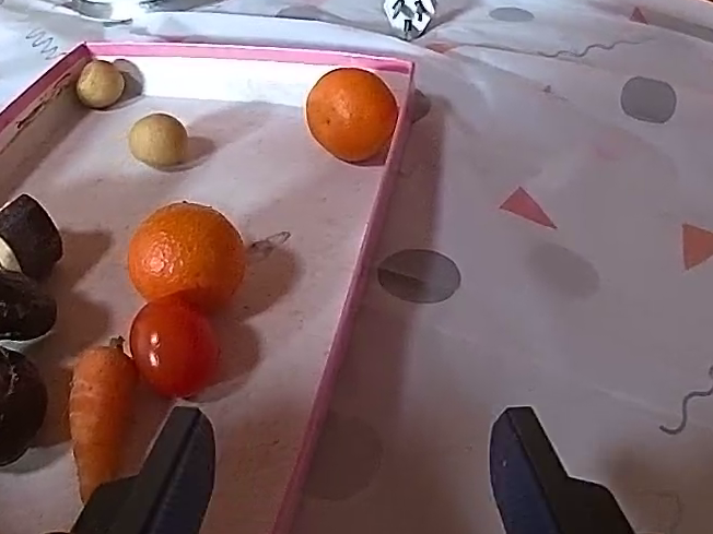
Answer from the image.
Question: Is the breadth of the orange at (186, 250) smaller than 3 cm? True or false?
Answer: False.

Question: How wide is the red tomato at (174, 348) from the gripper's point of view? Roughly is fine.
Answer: Probably around 3 cm.

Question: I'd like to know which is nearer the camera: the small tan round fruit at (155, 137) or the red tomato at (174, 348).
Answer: The red tomato is in front.

